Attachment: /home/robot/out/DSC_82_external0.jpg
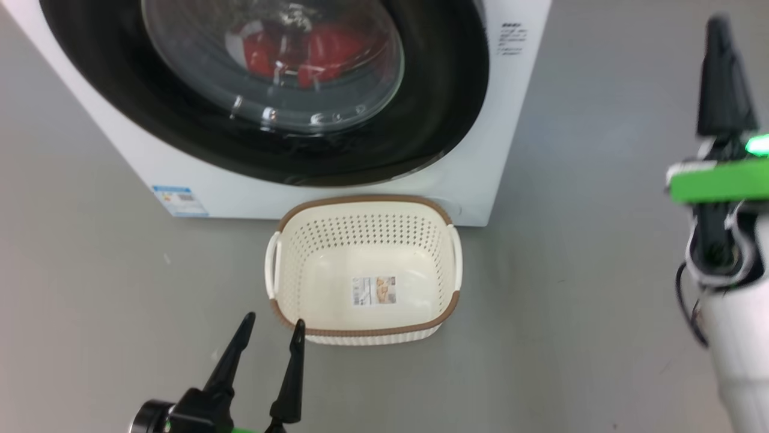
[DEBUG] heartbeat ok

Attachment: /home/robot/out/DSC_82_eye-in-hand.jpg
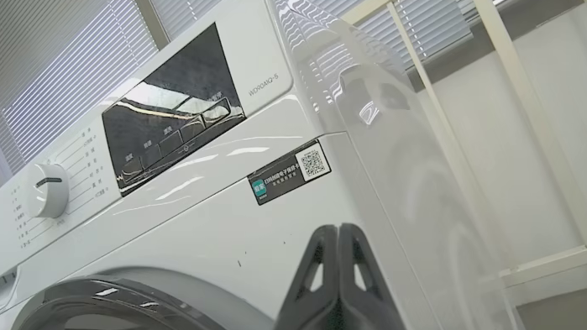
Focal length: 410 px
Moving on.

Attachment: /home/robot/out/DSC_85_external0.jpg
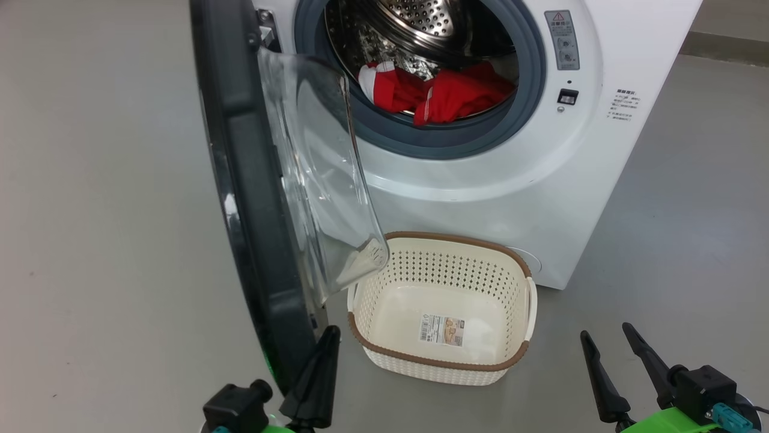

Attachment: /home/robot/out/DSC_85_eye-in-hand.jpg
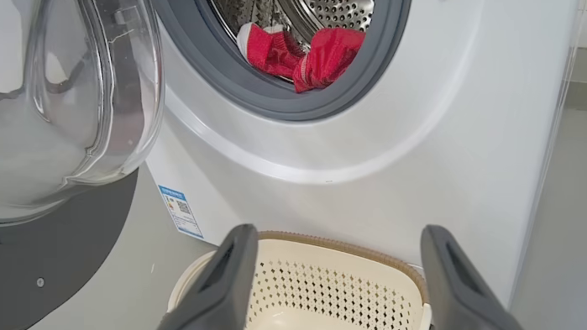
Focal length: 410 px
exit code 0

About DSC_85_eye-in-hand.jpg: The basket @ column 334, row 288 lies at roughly 0.570 meters from the camera.
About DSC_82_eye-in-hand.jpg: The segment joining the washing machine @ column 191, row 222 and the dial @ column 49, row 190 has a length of 0.167 meters.
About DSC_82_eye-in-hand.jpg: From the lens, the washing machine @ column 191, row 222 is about 0.334 meters away.
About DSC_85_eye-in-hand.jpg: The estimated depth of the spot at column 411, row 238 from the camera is 0.469 meters.
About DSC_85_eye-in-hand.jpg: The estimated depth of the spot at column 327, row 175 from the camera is 0.505 meters.
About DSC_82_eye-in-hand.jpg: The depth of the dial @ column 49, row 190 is 0.405 meters.
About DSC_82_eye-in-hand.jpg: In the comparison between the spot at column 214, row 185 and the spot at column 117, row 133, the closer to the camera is the spot at column 214, row 185.
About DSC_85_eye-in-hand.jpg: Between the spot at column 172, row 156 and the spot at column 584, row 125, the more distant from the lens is the spot at column 584, row 125.
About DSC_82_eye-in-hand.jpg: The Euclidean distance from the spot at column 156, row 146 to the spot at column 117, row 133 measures 0.051 meters.
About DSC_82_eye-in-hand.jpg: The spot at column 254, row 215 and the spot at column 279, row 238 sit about 0.025 meters from each other.
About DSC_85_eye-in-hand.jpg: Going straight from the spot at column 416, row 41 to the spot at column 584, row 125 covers 0.823 meters.
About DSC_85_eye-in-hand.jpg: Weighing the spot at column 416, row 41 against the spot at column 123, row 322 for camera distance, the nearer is the spot at column 416, row 41.
